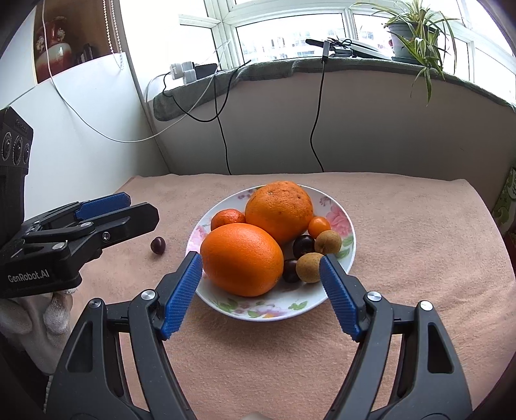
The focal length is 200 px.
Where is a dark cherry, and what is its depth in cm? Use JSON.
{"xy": [303, 245], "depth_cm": 18.6}
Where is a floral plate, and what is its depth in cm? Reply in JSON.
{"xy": [287, 301], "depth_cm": 15.1}
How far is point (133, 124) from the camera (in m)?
0.475
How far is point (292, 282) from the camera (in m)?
0.173
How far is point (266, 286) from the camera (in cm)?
15.1
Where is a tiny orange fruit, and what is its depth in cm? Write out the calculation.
Pixel: (318, 225)
Endpoints: (308, 232), (327, 220)
Apparent span = √((327 − 308)² + (232 − 220)²) = 22 px
True span ≈ 2.2 cm
Depth = focal length × true span / apparent span = 200 × 2.2 / 22 = 20.0 cm
